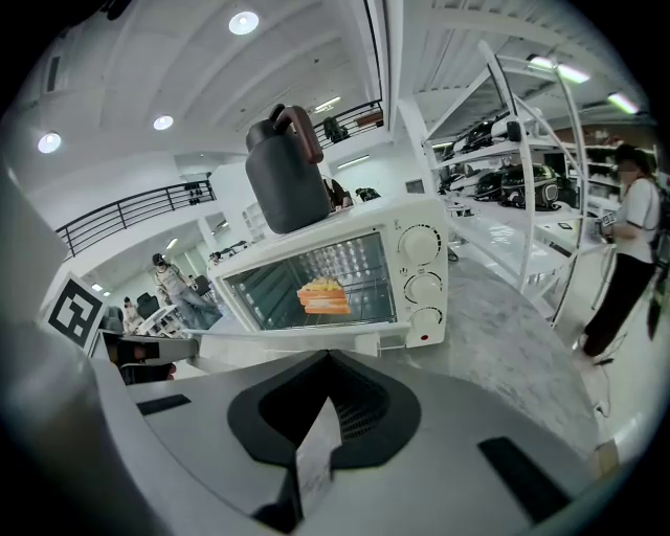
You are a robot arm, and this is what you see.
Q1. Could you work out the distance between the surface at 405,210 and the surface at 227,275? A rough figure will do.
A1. 32cm

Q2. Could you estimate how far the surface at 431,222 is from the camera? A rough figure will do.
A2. 16cm

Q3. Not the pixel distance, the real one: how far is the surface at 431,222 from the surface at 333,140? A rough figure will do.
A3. 602cm

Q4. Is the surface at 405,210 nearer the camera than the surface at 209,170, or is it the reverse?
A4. the surface at 405,210

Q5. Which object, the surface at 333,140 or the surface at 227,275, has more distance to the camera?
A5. the surface at 333,140

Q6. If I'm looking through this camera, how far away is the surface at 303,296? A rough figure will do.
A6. 33cm

